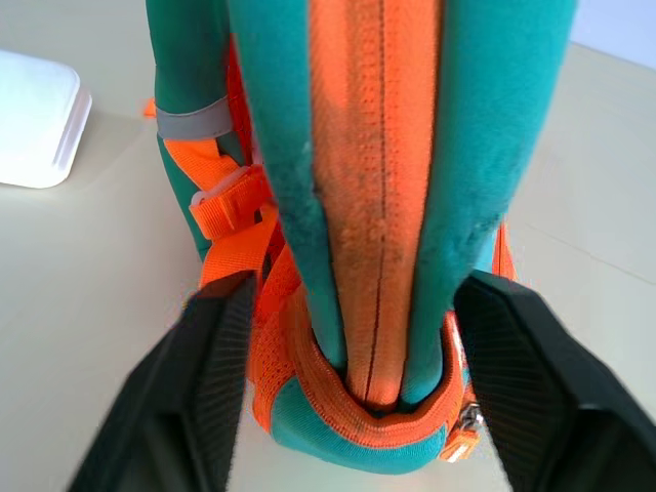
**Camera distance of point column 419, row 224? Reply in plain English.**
That's 7 cm.

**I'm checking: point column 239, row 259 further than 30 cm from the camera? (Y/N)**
N

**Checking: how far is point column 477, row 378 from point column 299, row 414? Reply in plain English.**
Estimated: 5 cm.

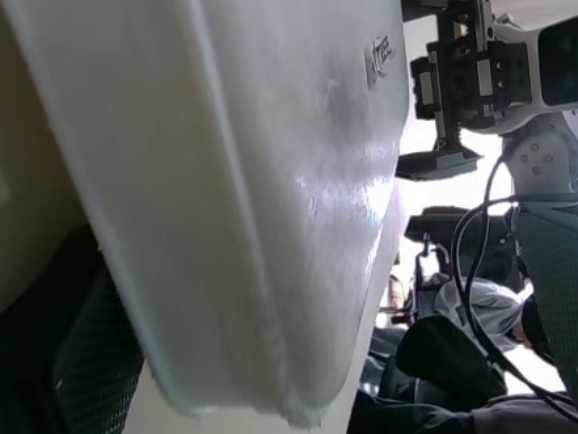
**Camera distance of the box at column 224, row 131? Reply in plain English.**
That's 6 cm.

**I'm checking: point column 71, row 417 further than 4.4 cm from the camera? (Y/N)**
Y

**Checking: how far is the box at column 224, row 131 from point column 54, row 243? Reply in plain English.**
Estimated: 4 cm.

